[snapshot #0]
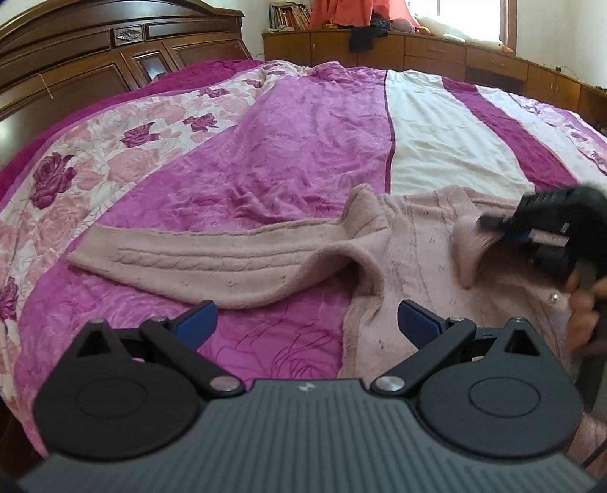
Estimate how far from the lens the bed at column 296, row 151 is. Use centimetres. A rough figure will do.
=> about 47 centimetres
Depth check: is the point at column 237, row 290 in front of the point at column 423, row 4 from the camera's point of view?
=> yes
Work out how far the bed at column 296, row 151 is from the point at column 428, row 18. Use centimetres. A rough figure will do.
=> about 246 centimetres
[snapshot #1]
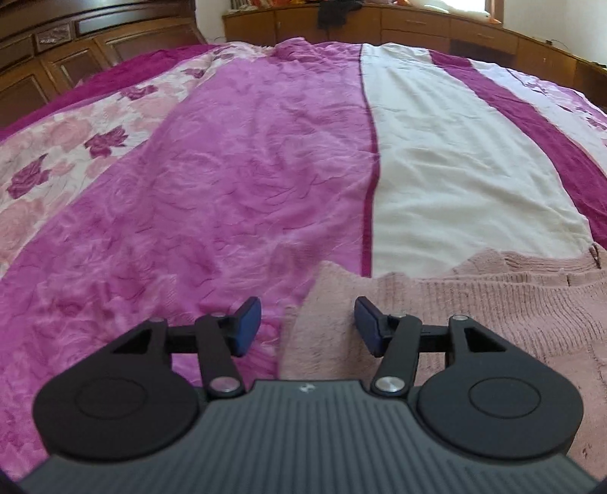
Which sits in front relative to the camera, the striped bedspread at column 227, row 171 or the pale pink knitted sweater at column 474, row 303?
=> the pale pink knitted sweater
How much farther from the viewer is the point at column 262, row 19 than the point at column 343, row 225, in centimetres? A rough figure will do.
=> about 141 centimetres
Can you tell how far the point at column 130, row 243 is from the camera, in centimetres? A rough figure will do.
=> about 23 centimetres
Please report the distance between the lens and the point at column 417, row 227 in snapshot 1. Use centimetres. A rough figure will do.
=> about 23 centimetres
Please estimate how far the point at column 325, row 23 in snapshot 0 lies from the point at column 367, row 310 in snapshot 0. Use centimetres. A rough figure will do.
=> about 250 centimetres
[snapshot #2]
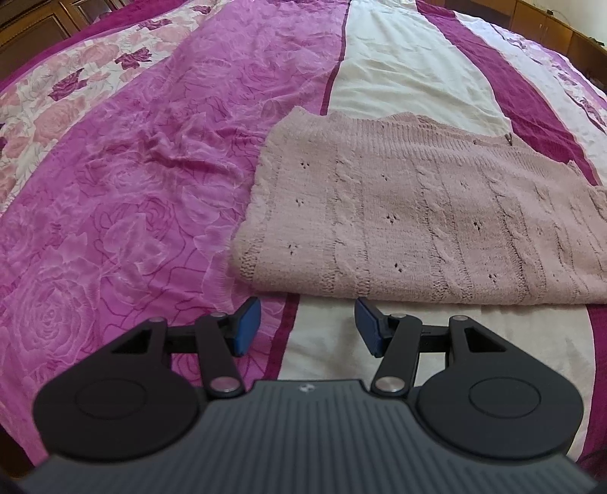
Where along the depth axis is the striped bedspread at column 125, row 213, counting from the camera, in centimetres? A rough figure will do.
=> about 23 centimetres
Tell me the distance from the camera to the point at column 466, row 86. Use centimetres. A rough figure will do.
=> about 39 centimetres
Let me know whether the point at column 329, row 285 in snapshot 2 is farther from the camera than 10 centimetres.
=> yes
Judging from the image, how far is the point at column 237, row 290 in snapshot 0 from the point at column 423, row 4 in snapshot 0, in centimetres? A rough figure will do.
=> about 296 centimetres
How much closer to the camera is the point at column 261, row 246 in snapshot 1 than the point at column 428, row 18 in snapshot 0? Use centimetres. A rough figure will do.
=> 156 centimetres
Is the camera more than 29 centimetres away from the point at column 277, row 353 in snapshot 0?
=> no
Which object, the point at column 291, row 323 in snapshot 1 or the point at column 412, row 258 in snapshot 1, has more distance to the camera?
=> the point at column 412, row 258 in snapshot 1
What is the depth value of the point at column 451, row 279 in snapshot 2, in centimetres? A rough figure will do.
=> about 18 centimetres
